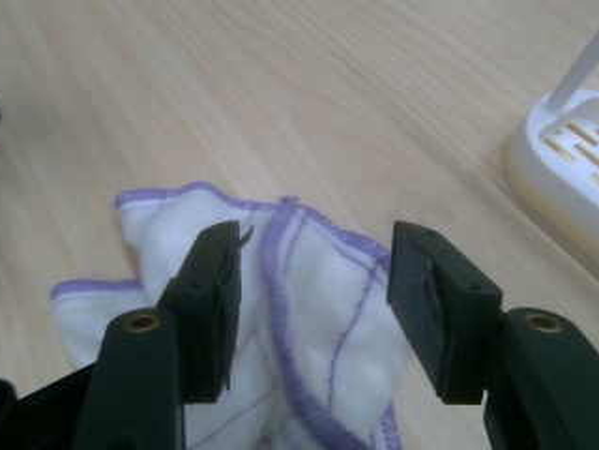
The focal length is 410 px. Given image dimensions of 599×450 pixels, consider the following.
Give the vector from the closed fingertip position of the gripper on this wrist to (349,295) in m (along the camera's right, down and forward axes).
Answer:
(0.018, 0.024, 0.066)

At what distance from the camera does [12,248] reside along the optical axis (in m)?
0.182

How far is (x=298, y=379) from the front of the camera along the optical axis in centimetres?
15.4

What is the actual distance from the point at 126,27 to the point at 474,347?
0.916ft

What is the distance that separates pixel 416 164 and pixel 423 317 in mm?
143

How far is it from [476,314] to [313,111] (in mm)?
178

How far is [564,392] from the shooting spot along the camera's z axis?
0.054m

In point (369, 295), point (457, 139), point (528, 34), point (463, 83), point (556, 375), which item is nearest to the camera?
point (556, 375)

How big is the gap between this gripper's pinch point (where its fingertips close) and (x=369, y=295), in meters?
0.075

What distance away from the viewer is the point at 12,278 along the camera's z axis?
175 millimetres

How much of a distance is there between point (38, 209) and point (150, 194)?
57 mm

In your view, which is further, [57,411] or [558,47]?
[558,47]

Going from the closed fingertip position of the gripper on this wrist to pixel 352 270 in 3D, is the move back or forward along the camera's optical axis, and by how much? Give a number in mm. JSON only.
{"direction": "forward", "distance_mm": 71}

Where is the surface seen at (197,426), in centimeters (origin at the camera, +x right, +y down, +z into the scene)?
(-3.6, 7.1, 14.1)

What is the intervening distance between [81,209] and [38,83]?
3.85 inches

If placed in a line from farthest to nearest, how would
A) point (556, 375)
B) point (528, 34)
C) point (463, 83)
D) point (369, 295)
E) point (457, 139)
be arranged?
1. point (528, 34)
2. point (463, 83)
3. point (457, 139)
4. point (369, 295)
5. point (556, 375)

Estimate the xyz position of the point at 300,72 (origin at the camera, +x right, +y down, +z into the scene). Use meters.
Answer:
(0.000, -0.092, 0.245)

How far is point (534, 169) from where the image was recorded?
7.59 inches

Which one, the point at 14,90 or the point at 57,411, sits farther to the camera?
the point at 14,90

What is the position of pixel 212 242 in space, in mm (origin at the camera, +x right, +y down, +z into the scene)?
(-20, 4, 91)

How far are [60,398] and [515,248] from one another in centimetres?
19.1

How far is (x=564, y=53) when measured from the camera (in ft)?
0.859

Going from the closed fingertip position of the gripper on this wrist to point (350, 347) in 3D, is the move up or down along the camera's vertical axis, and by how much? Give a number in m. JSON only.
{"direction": "down", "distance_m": 0.044}

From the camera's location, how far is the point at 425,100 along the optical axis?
0.237 metres

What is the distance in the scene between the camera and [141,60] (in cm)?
24.4

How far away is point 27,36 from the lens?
25.1 centimetres
